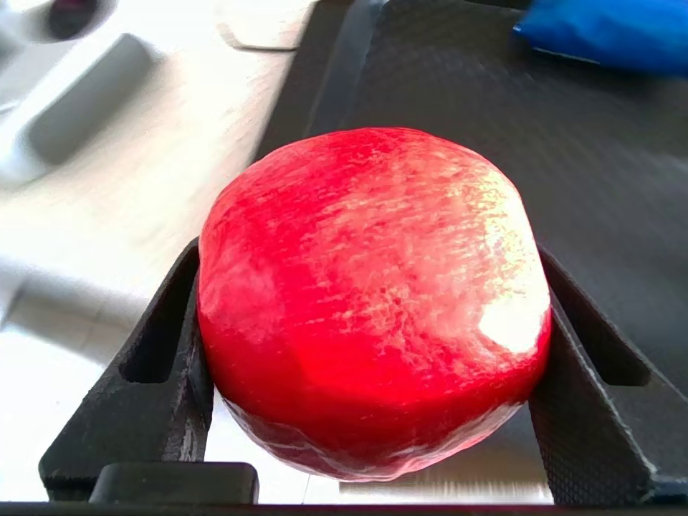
The spot at (555, 166) lies at roughly 29.0 centimetres from the camera.
From the lens, the spot at (520, 63) is about 32.2 centimetres away.
From where the picture was taken, the spot at (674, 299) is about 25.6 centimetres away.
A string stretched from the spot at (555, 166) to the spot at (206, 139) would measure 22.7 centimetres.
Along the camera's viewing axis, the spot at (133, 138) is 31.0 centimetres out.
